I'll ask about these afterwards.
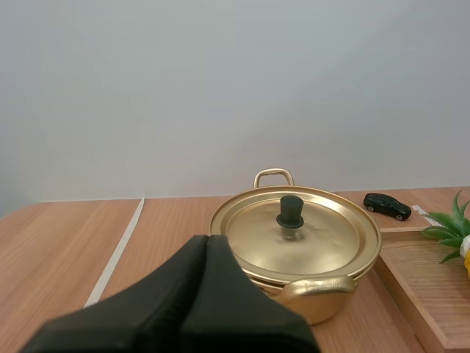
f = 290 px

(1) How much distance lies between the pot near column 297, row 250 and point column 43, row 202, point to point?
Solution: 47.7 cm
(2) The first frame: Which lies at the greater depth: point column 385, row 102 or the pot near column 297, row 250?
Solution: point column 385, row 102
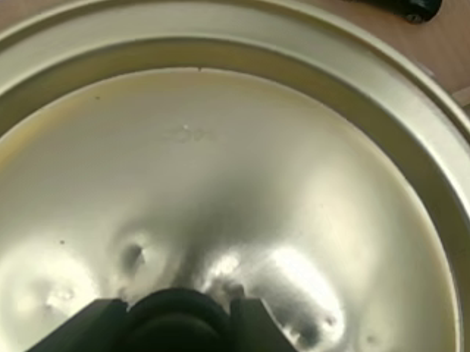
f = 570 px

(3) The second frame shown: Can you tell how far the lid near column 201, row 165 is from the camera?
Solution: 15.6 cm
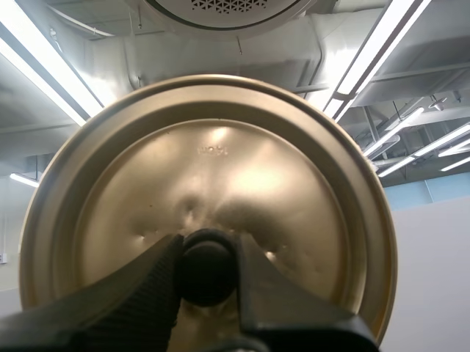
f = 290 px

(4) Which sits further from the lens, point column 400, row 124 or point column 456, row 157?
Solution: point column 456, row 157
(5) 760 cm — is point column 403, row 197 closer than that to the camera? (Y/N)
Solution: Y
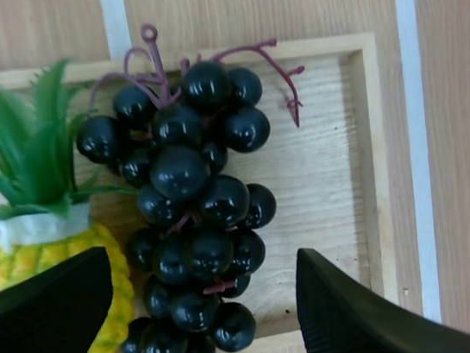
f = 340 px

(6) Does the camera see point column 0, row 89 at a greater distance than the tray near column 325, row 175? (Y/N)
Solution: N
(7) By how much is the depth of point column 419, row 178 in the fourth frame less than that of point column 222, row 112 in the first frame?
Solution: 24.6 cm
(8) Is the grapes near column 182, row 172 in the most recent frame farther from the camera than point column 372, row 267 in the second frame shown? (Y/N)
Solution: N
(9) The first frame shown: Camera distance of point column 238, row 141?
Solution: 47.4 cm
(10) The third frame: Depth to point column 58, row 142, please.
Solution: 249.4 cm
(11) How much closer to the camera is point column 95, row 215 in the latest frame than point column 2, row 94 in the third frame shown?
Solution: 168.3 cm
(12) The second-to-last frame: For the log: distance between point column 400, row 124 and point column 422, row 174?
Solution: 197.5 cm
